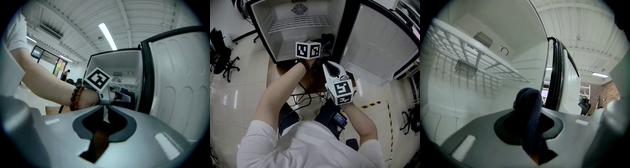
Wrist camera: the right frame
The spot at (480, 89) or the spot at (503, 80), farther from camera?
It's the spot at (503, 80).
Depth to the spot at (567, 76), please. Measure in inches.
It's roughly 5 inches from the lens.
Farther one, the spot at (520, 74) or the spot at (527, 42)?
Farther: the spot at (527, 42)
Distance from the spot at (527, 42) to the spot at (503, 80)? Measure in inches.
Around 9 inches.
